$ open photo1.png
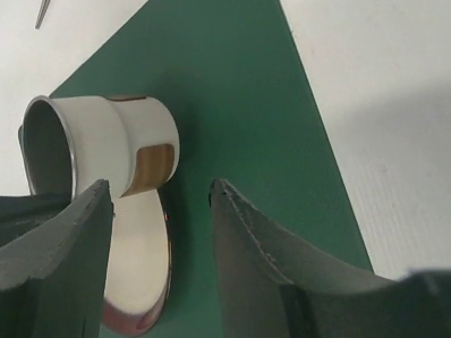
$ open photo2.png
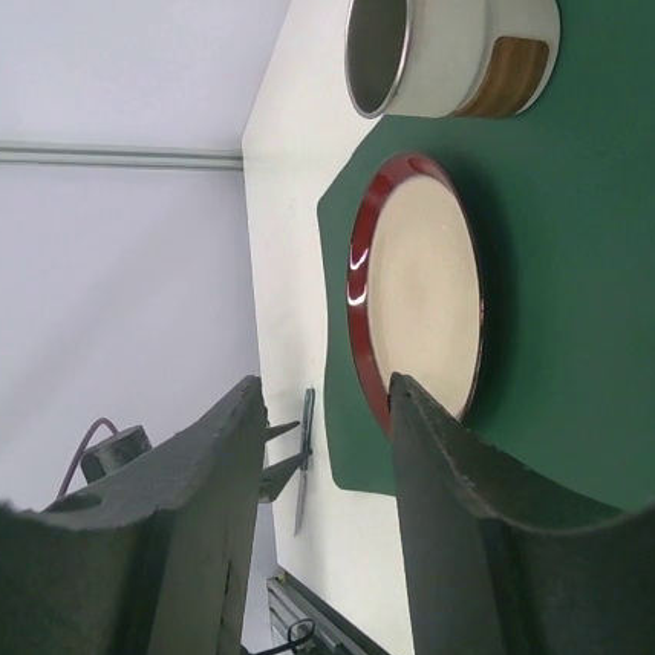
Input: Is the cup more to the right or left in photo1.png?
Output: Left.
